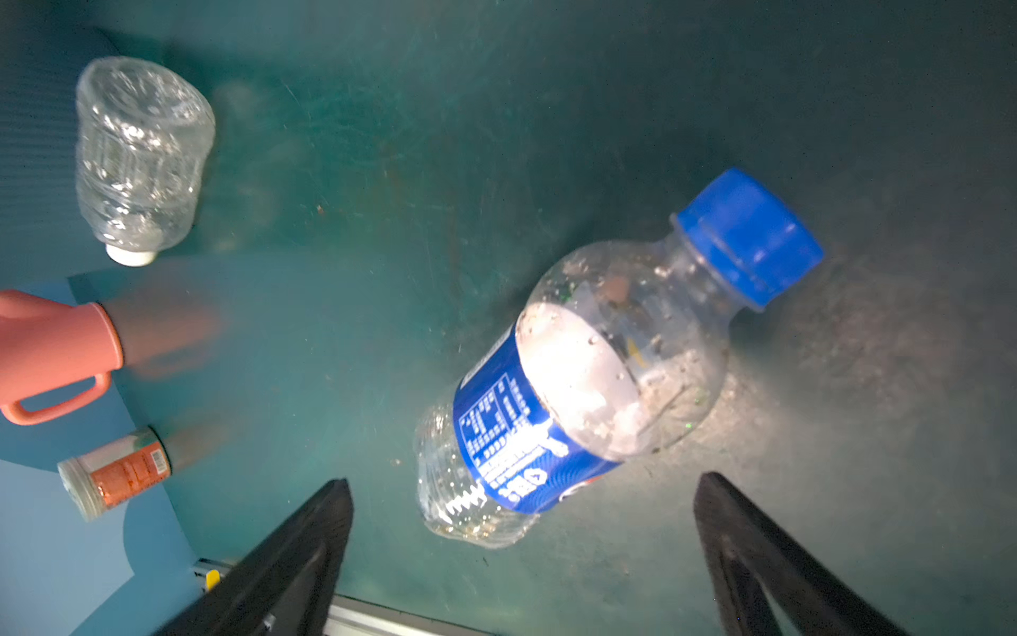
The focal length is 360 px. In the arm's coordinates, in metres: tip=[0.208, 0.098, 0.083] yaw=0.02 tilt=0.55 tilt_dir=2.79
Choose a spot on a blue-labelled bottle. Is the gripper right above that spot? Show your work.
Blue-labelled bottle: pixel (578, 396)
Going straight down, the gripper lands at: (532, 458)
Offset right in the image ≈ 0.013 m
Offset up in the image ≈ 0.023 m
Image right, in the arm's axes = (cos(yaw), sin(yaw)) = (cos(0.02), sin(0.02)) = (1.000, 0.020)
Image up, in the arm's axes = (-sin(yaw), cos(yaw)) = (-0.020, 1.000)
Move = offset right × image right + offset up × image up = 0.013 × (1.000, 0.020) + 0.023 × (-0.020, 1.000) = (0.013, 0.023) m
Target = tip + move = (0.208, 0.098) + (0.013, 0.023) = (0.221, 0.121) m
Distance to move = √(0.013² + 0.023²) = 0.026 m
Lined up (within 0.02 m)? 0.026 ≥ 0.02, so no
